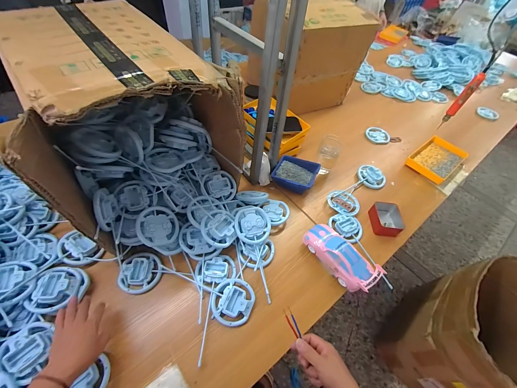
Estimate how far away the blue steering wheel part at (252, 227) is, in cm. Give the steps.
Edge pixels: (252, 206), (252, 244)
Real size ~ 10.9 cm
Size in the image = 244 - 206 = 38 px
Focal length ~ 240 px
Distance from the camera = focal length * real size / size in the image = 240 * 10.9 / 38 = 68.8 cm
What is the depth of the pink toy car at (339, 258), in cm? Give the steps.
Edge pixels: (306, 232), (374, 285)
Real size ~ 23.3 cm
Size in the image = sqrt((374 - 306)**2 + (285 - 232)**2) = 86 px
Distance from the camera = focal length * real size / size in the image = 240 * 23.3 / 86 = 65.0 cm
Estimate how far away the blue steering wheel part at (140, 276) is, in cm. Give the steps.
Edge pixels: (119, 273), (162, 273)
Real size ~ 11.6 cm
Size in the image = 162 - 119 = 43 px
Distance from the camera = focal length * real size / size in the image = 240 * 11.6 / 43 = 64.7 cm
